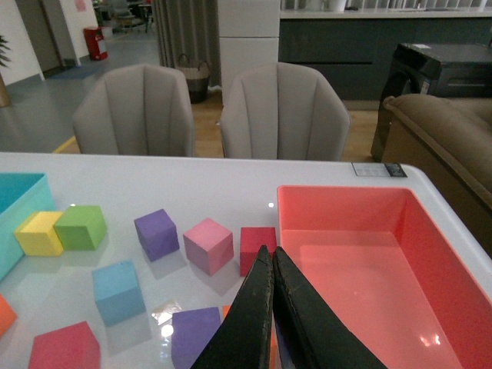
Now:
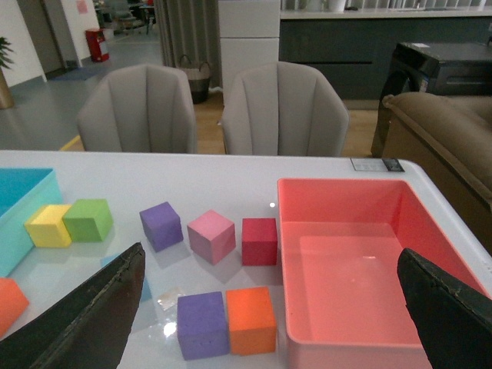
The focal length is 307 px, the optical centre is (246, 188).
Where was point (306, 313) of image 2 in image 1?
hidden
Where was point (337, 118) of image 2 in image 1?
[338, 121]
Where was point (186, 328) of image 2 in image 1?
[180, 348]
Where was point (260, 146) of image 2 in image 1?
[260, 148]
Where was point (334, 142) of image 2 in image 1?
[335, 145]
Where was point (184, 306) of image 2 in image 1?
[179, 323]
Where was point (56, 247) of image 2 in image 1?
[47, 255]
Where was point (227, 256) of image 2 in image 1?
[224, 266]
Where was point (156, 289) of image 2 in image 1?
[150, 301]
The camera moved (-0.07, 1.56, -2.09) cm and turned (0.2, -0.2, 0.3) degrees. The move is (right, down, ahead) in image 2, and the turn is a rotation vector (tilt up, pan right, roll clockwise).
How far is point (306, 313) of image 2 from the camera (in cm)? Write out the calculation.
Same point in image 1: hidden, so can't triangulate
Depth ≈ 46.3 cm
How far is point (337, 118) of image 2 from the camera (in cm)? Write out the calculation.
Same point in image 1: (338, 121)
Lens distortion: small
Without the rotation = (338, 121) rotated by (-0.2, 0.2, -0.3) degrees = (339, 122)
Disparity in y = 122 - 118 = 4 px, too small to triangulate
Depth ≈ 102.2 cm
